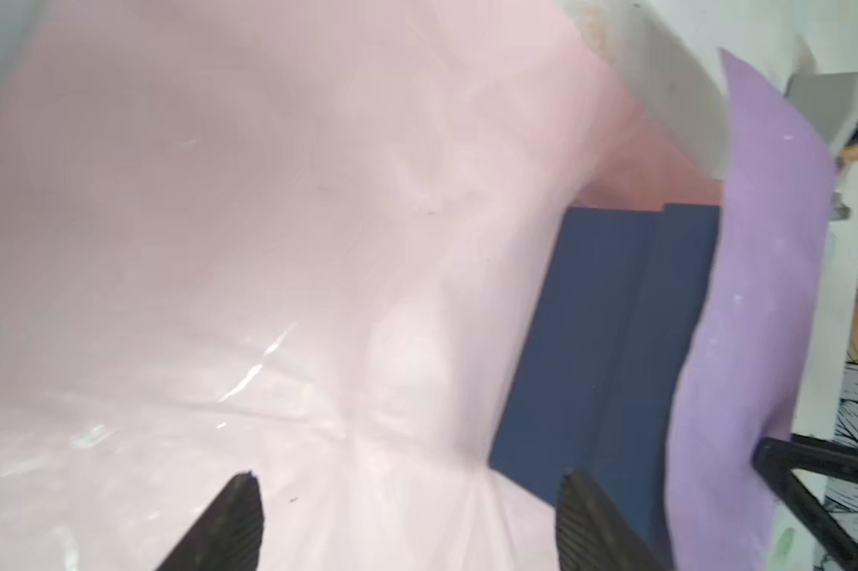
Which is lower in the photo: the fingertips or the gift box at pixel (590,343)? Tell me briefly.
In the photo, the fingertips appear lower than the gift box at pixel (590,343).
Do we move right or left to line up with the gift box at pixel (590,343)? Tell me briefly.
Right.
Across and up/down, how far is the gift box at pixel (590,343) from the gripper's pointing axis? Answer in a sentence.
The gripper should go 77 mm to the right and 53 mm down.
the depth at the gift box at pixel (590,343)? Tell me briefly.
About 213 mm from the camera.
